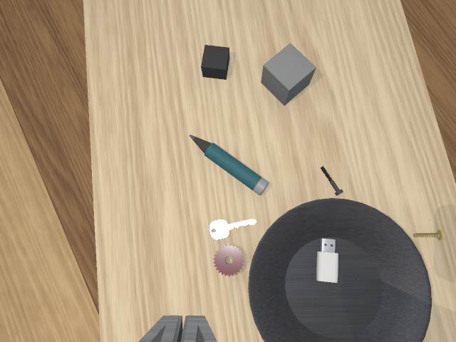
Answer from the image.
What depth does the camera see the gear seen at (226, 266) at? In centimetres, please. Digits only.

31.3

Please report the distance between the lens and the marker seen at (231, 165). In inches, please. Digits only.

13.1

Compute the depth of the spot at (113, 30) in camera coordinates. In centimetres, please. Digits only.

38.7

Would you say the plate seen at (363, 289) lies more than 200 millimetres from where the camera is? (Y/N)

Y

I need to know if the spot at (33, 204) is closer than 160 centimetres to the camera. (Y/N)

Y

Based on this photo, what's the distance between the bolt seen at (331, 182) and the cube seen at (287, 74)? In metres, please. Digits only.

0.111

